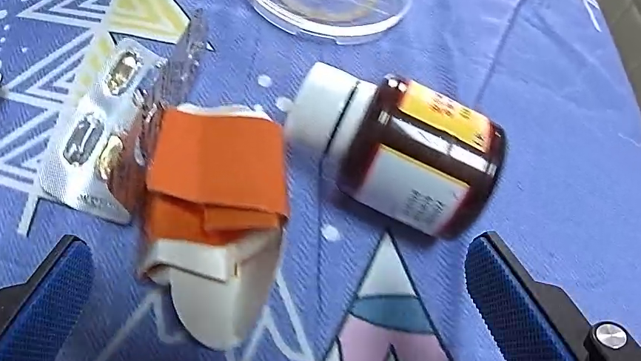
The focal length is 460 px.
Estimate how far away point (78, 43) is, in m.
0.19
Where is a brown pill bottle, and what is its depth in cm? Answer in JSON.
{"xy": [413, 153], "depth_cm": 13.0}
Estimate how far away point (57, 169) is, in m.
0.15
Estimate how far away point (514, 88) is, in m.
0.21
